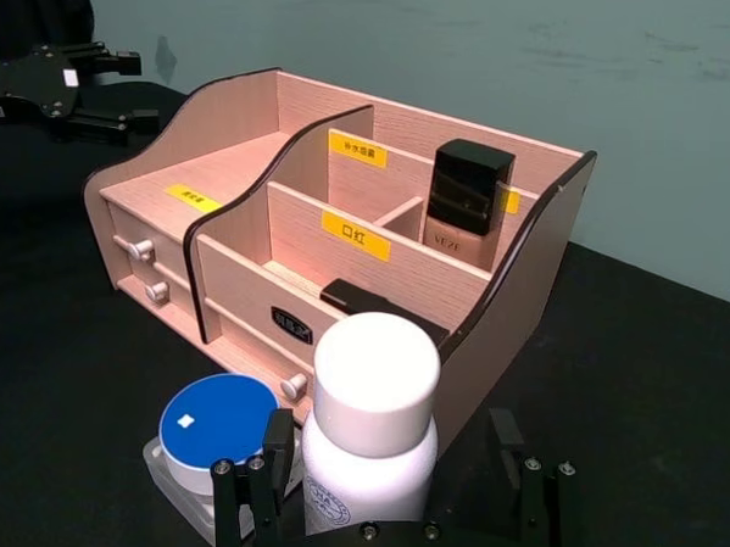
i need the depth for the surface at <549, 55>
Answer: 421 millimetres
What's the depth of the surface at <606, 540> in this frame?
Answer: 236 millimetres
The surface at <601, 513> to the surface at <368, 391>, how far?
Answer: 194 millimetres
how far apart the surface at <155, 440> and the surface at <589, 311>
Answer: 320 millimetres
When you look at this picture and think about how far things are from the camera, which would you say is nearer, the surface at <601, 513> or the surface at <628, 254>?
Answer: the surface at <601, 513>
Between the surface at <549, 55> and the surface at <628, 254>, how far is it?
Answer: 198 millimetres
Which is nearer to us in this shot, the surface at <589, 311> or the surface at <155, 440>?
Answer: the surface at <155, 440>
distance from camera to the surface at <368, 391>?
Answer: 127 millimetres
